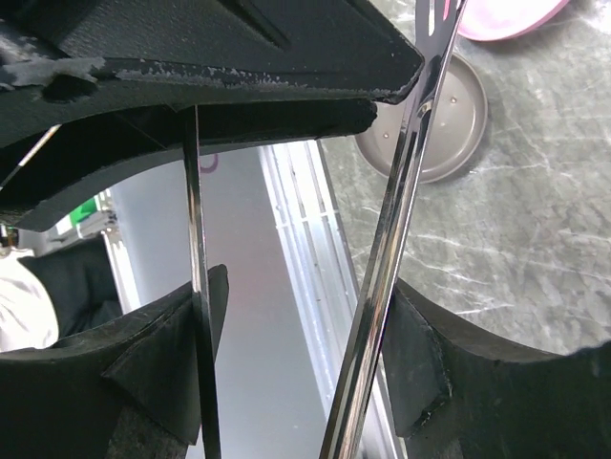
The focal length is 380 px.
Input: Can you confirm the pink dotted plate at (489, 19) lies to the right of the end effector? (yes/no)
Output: yes
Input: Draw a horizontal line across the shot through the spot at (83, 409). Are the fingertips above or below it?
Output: above
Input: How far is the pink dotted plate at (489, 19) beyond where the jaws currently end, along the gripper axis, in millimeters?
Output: 235 mm
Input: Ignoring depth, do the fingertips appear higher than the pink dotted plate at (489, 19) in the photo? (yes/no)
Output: no
